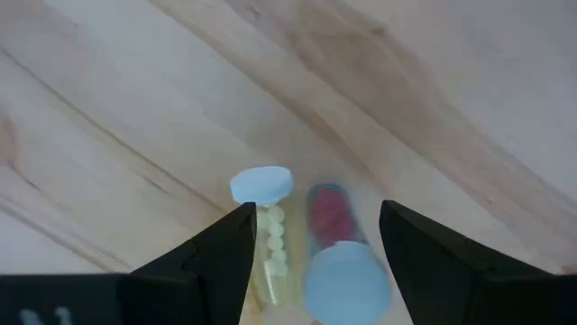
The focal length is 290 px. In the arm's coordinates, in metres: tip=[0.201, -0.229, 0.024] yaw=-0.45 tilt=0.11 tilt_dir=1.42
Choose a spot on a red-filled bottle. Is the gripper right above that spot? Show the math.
Red-filled bottle: pixel (332, 226)
Where the gripper would land: (319, 213)
Offset right in the picture ~ 0.005 m
Offset up in the picture ~ -0.004 m
Picture right, in the arm's axes = (cos(yaw), sin(yaw)) = (cos(-0.45), sin(-0.45)) = (0.900, -0.435)
Picture up, in the arm's axes = (-sin(yaw), cos(yaw)) = (0.435, 0.900)
Move = offset right * picture right + offset up * picture up = 0.005 * (0.900, -0.435) + (-0.004) * (0.435, 0.900) = (0.003, -0.006) m
New position = tip + move = (0.201, -0.229) + (0.003, -0.006) = (0.204, -0.235) m
Length of the move = sqrt(0.003**2 + (-0.006)**2) = 0.007 m
Lined up (within 0.02 m)? 0.007 < 0.02, so yes
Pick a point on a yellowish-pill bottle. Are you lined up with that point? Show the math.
Yellowish-pill bottle: pixel (269, 230)
Where the gripper would land: (319, 213)
Offset right in the picture ~ -0.022 m
Offset up in the picture ~ -0.022 m
Picture right, in the arm's axes = (cos(yaw), sin(yaw)) = (cos(-0.45), sin(-0.45)) = (0.900, -0.435)
Picture up, in the arm's axes = (-sin(yaw), cos(yaw)) = (0.435, 0.900)
Move = offset right * picture right + offset up * picture up = -0.022 * (0.900, -0.435) + (-0.022) * (0.435, 0.900) = (-0.029, -0.010) m
New position = tip + move = (0.201, -0.229) + (-0.029, -0.010) = (0.172, -0.239) m
Length of the move = sqrt((-0.029)**2 + (-0.010)**2) = 0.031 m
Lined up (within 0.02 m)? 0.031 >= 0.02, so no
